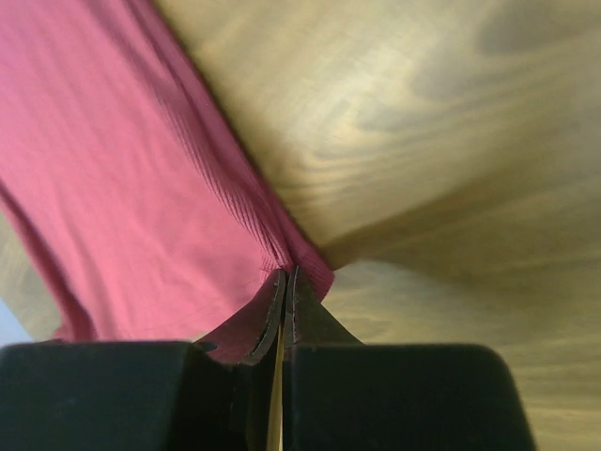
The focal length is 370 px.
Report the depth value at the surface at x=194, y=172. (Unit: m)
approx. 0.169m
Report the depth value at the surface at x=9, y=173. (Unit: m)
approx. 0.288m
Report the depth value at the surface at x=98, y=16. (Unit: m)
approx. 0.158m
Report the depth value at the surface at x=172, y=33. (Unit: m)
approx. 0.148m
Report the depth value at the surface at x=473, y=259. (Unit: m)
approx. 0.120m
